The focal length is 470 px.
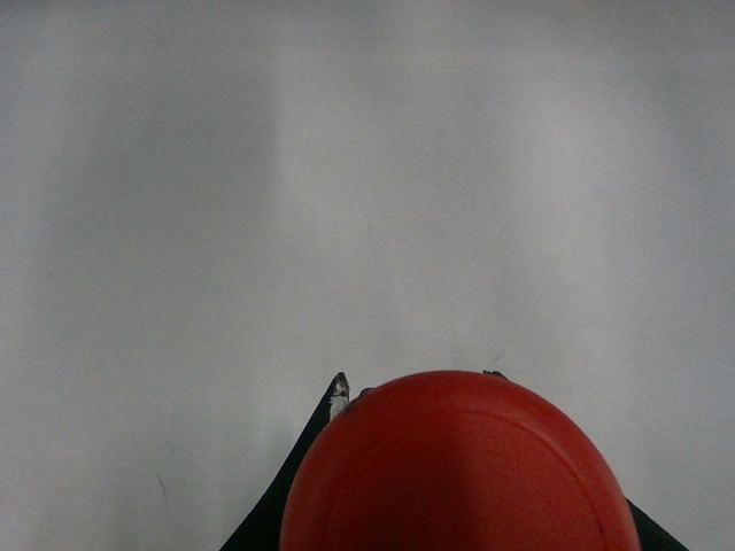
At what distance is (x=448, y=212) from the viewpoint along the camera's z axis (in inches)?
6.54

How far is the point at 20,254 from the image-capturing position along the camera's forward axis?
15.8 centimetres

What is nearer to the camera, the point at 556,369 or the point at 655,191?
the point at 556,369

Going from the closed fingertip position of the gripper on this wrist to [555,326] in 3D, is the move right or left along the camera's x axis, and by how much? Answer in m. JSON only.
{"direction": "right", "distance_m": 0.049}

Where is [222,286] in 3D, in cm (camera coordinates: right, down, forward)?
(-5.2, 0.1, 15.3)

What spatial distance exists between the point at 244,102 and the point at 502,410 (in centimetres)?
16.0

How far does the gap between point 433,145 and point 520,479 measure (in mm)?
140

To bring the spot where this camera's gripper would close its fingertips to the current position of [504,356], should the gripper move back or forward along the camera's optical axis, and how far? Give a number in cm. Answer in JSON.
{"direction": "forward", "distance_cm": 4.9}

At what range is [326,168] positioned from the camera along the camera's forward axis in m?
0.17

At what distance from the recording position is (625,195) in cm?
17.4

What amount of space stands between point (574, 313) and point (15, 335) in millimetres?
183

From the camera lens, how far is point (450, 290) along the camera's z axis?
0.15m

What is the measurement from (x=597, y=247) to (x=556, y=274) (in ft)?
0.07

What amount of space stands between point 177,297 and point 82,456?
0.05 metres

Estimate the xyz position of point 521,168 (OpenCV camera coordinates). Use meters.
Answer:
(0.053, -0.043, 0.175)

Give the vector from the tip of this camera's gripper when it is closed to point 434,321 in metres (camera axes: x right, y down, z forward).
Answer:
(0.009, -0.010, 0.051)

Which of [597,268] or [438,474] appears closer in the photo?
[438,474]

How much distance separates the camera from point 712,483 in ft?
0.46

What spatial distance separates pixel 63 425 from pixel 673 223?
0.712 ft

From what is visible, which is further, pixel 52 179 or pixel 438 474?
pixel 52 179

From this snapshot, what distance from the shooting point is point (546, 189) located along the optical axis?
172 millimetres

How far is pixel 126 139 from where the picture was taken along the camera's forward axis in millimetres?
173

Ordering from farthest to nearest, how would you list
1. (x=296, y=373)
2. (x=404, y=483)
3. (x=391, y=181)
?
(x=391, y=181) > (x=296, y=373) > (x=404, y=483)

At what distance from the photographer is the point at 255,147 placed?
17.2cm

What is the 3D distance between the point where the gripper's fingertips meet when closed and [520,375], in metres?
0.06

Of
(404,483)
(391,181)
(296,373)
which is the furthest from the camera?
(391,181)

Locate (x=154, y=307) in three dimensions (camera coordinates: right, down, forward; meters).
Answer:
(-0.074, 0.008, 0.151)
